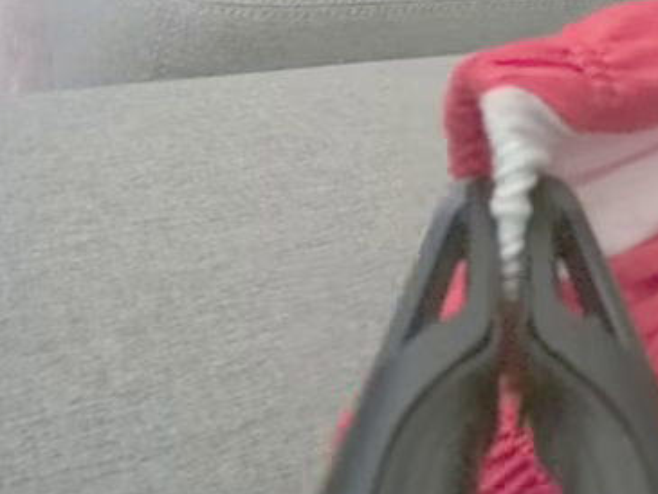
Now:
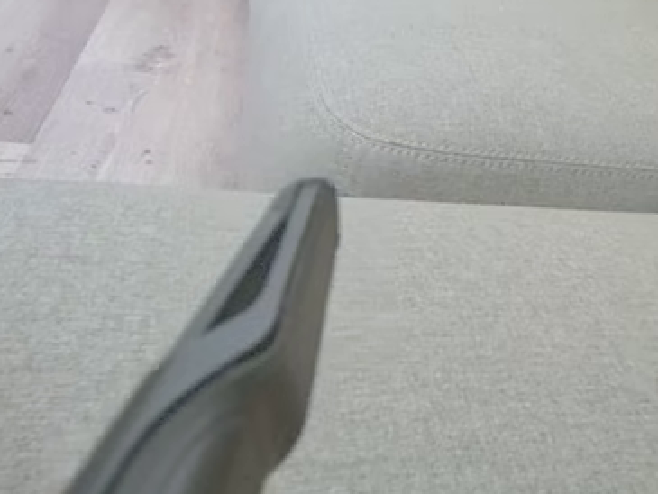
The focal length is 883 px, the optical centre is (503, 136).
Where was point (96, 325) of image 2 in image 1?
out of view
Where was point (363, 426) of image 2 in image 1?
[245, 375]
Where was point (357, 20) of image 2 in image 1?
out of view
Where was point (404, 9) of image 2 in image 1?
out of view
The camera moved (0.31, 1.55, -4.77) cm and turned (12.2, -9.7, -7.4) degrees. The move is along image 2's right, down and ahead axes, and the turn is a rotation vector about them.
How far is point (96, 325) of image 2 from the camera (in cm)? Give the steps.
Same point in image 1: out of view, so can't triangulate
Estimated depth ≈ 28.7 cm
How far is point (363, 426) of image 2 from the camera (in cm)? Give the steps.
Same point in image 1: (245, 375)
Lens distortion: small
With the camera's turn undone = (245, 375) rotated by (-12.2, 9.7, 7.4) degrees = (345, 550)
Disparity in y = 550 − 426 = 124 px
Pixels from centre = 550 − 136 = 414 px
Depth = (focal length × move down − pixels from centre × move ahead) / disparity = (883 × 1.55 − 414 × (-4.77)) / 124 = (1368.65 − (-1974.78)) / 124 = 3343.43 / 124 = 27.0 cm
